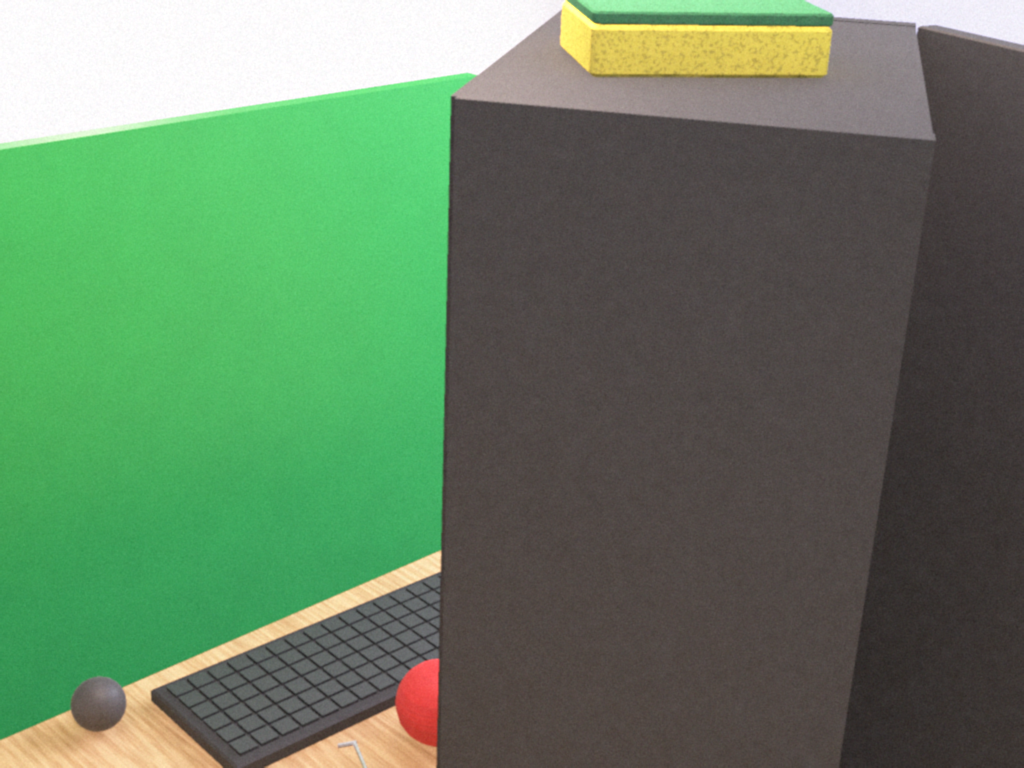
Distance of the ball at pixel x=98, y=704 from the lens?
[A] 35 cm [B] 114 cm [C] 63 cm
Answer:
[B] 114 cm
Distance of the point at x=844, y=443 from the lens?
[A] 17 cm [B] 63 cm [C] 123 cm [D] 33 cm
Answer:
[B] 63 cm
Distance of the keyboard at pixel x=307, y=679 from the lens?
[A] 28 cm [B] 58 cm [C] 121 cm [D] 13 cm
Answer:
[C] 121 cm
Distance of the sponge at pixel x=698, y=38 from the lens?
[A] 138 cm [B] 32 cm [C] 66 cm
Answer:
[C] 66 cm
